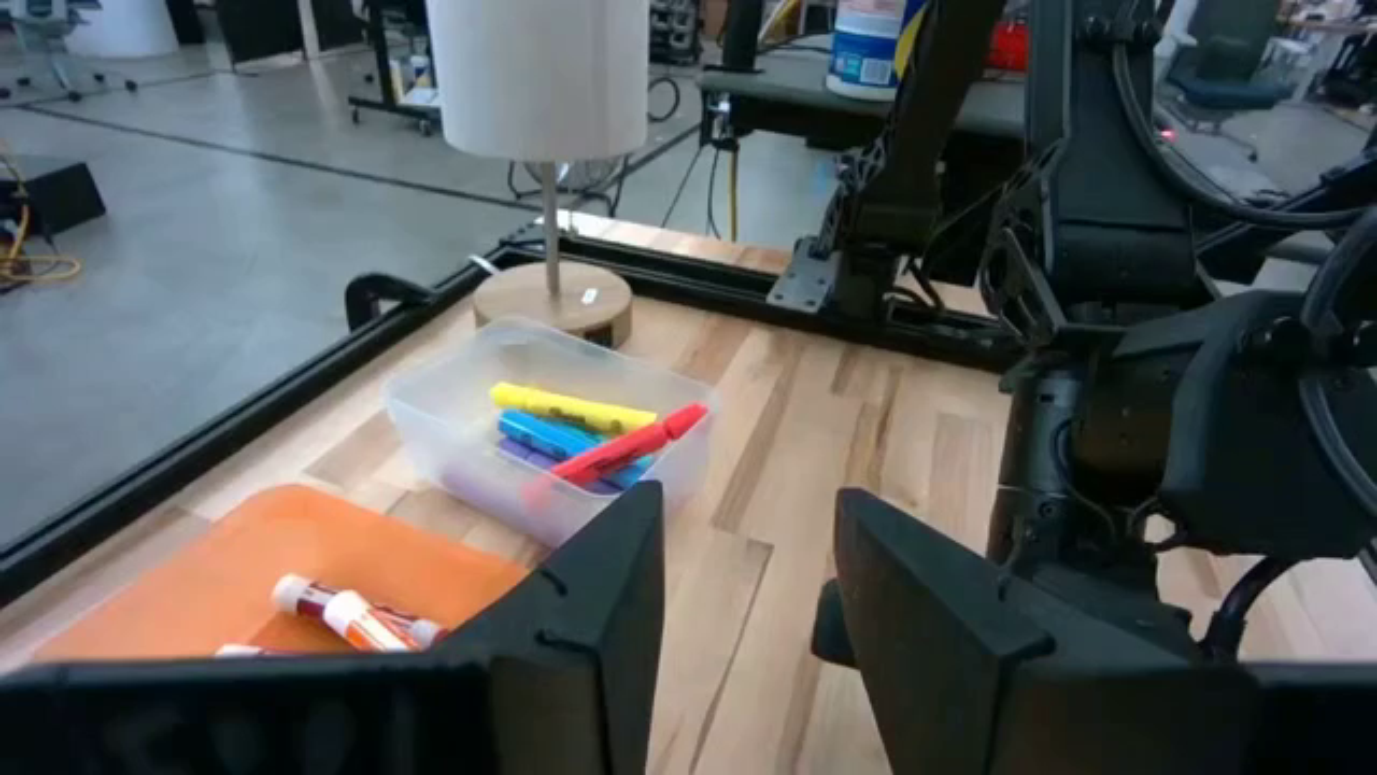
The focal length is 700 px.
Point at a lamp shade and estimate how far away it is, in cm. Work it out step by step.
Pixel: (543, 61)
Endpoints: (437, 80), (646, 80)
Size in the image = 646 - 437 = 209 px
Real size ≈ 14.3 cm
Depth = focal length * real size / size in the image = 700 * 14.3 / 209 = 47.9 cm
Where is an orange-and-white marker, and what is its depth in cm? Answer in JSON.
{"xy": [356, 623], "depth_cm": 32.4}
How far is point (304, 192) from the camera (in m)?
3.18
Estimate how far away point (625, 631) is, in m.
0.07
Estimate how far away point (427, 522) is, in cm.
42.8
